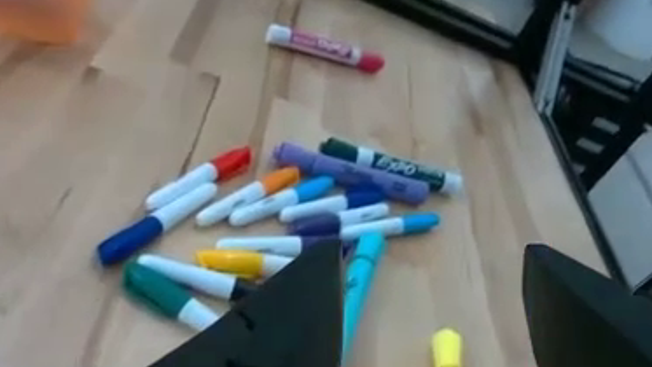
If I drag the green marker at (444,180) straight away from the orange marker at (282,179), which way does it move in the image, right or left?
right
If the photo is flipped horizontally, on which side of the orange marker at (282,179) would the green marker at (444,180) appear: left or right?
left
